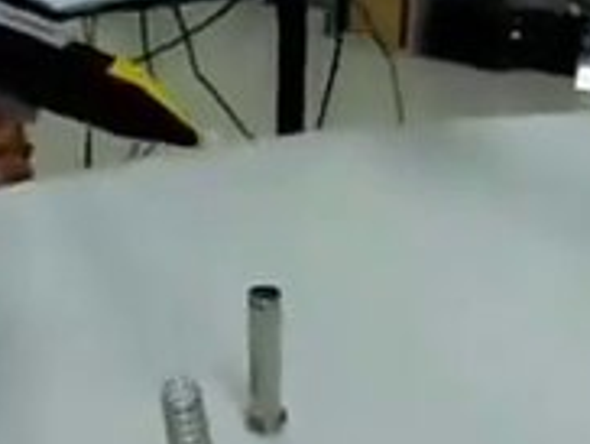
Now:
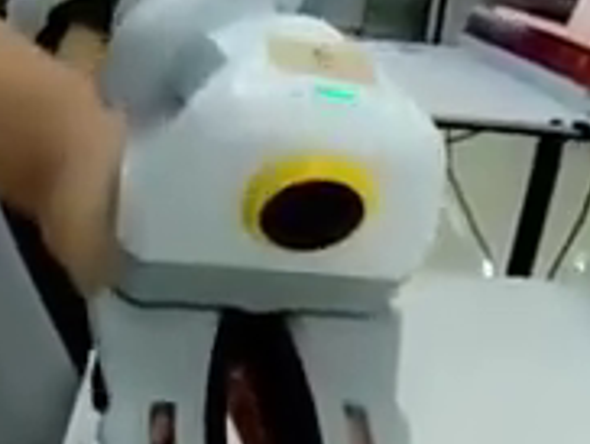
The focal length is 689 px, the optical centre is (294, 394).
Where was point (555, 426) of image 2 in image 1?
[359, 250]
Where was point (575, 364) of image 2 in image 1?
[364, 194]
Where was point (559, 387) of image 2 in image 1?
[352, 216]
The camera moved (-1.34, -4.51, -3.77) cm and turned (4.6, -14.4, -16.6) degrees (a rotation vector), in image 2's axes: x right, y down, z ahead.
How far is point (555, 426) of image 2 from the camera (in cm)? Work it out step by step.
Same point in image 1: (359, 250)
Lens distortion: too large to triangulate
Estimated depth ≈ 41.5 cm
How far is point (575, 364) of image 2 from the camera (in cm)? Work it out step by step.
Same point in image 1: (364, 194)
Lens distortion: too large to triangulate
Estimated depth ≈ 48.4 cm
